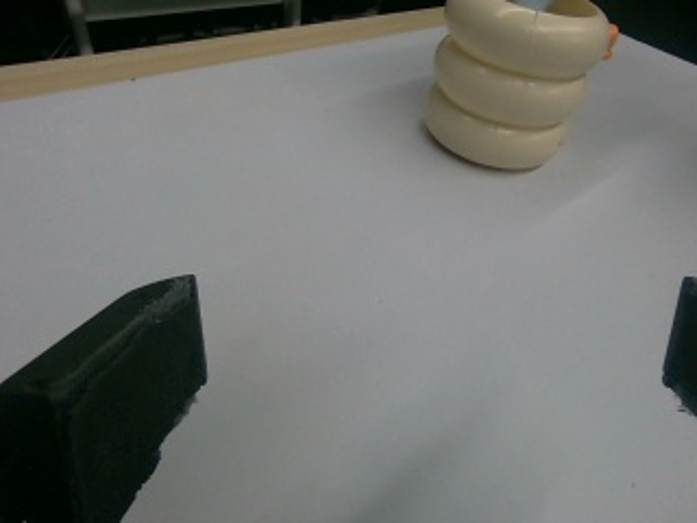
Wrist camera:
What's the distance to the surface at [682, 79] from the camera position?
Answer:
0.513 meters
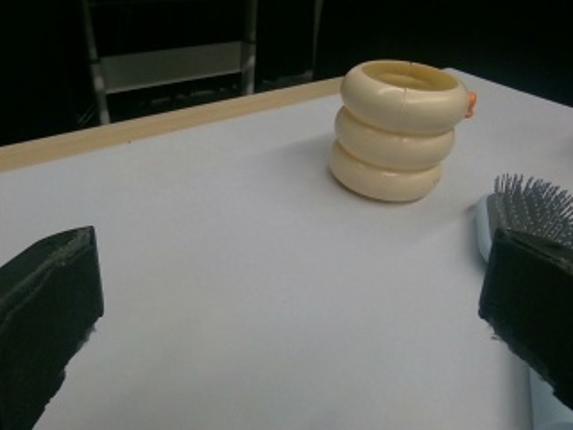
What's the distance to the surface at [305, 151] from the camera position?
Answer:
0.418 meters
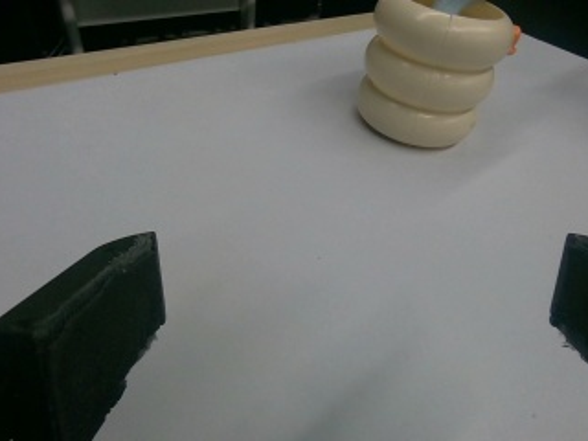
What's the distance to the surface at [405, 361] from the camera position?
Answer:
0.183 meters
